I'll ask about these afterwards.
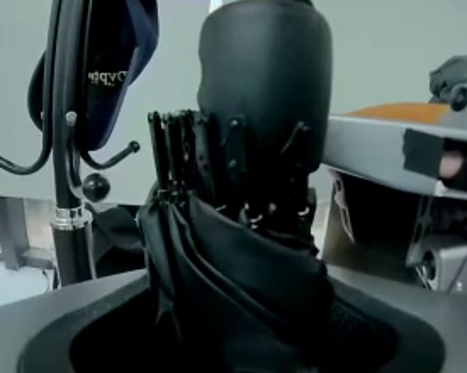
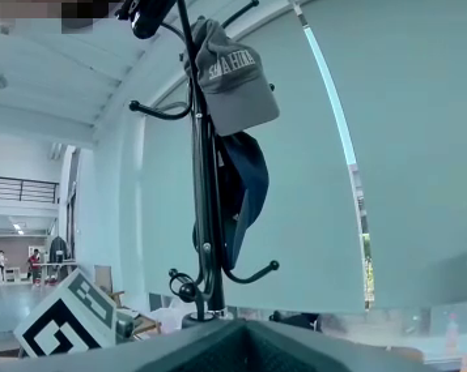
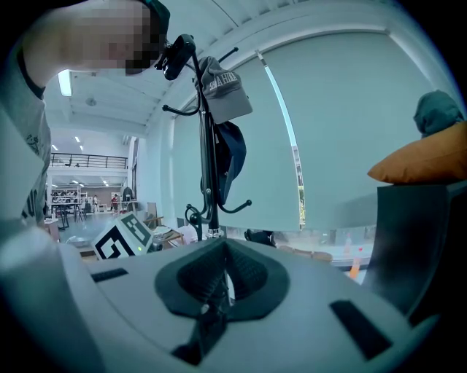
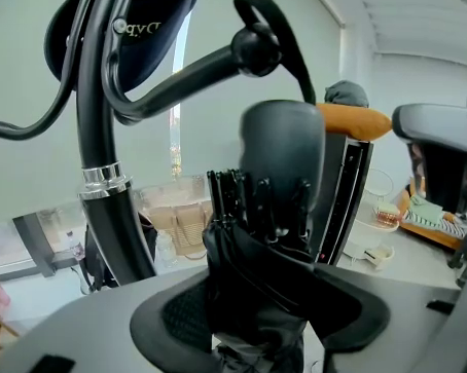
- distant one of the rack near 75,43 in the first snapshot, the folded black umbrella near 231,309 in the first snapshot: The rack
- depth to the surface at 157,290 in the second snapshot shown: 140 cm
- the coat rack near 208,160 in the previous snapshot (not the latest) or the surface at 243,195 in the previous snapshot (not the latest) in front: The coat rack near 208,160 in the previous snapshot (not the latest)
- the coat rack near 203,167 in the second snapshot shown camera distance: 35 cm
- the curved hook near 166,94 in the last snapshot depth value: 7 cm
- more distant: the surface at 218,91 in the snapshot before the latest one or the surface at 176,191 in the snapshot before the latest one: The surface at 176,191 in the snapshot before the latest one
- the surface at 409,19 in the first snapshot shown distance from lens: 93 cm
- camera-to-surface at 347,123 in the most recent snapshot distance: 46 cm
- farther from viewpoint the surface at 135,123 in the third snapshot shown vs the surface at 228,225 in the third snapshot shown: The surface at 135,123 in the third snapshot shown
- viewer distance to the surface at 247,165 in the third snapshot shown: 89 cm
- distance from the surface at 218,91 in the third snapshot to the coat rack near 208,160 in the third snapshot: 19 cm
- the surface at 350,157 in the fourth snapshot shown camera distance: 67 cm
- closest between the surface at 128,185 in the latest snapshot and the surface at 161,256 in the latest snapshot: The surface at 128,185 in the latest snapshot
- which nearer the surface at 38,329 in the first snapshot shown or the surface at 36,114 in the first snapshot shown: The surface at 38,329 in the first snapshot shown
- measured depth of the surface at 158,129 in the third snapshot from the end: 181 cm
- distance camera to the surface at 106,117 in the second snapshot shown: 233 cm
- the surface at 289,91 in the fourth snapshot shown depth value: 101 cm
